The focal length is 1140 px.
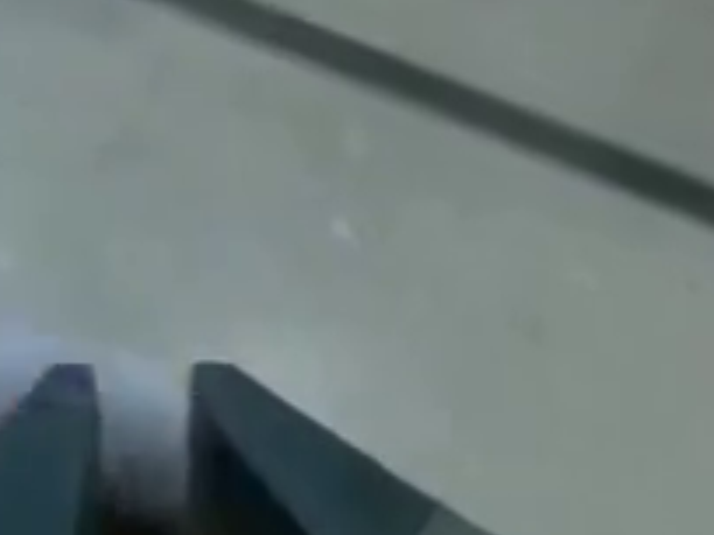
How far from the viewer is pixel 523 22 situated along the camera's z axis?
5.916 ft

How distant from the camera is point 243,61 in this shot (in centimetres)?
163.2

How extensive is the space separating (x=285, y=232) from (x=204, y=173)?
0.135 metres

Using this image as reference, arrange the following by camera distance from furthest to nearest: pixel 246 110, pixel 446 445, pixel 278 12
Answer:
pixel 278 12, pixel 246 110, pixel 446 445

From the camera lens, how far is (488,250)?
60.76 inches

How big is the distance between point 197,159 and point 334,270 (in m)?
0.236

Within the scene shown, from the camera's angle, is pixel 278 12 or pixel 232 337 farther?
pixel 278 12

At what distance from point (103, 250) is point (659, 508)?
0.694 metres

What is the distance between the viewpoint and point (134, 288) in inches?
54.23

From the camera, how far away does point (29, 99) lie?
150.4 centimetres

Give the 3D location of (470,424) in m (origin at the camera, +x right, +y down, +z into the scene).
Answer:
(0.121, 0.179, 1.389)

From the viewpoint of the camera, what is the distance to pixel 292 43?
1.676 meters

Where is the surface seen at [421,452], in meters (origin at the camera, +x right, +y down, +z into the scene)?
(0.065, 0.208, 1.356)

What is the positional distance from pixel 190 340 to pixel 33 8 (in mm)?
589

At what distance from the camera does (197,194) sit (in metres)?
1.484

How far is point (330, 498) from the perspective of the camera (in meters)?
0.079

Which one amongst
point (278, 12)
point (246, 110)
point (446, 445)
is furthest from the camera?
point (278, 12)

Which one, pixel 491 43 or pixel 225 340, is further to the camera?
pixel 491 43

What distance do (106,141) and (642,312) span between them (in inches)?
27.73

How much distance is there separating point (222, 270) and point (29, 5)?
523mm

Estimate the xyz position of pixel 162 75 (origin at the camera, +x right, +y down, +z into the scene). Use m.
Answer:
(-0.270, -0.271, 1.584)

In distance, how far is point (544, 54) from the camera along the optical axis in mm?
1772
